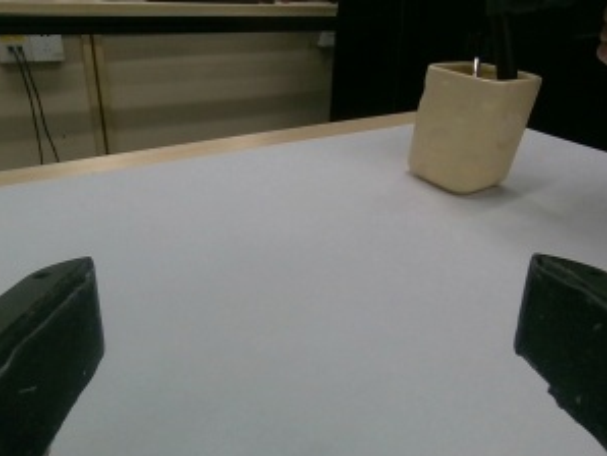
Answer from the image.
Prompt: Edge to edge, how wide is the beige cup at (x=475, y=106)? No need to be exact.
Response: About 10 centimeters.

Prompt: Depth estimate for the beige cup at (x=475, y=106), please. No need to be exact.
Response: About 39 centimeters.

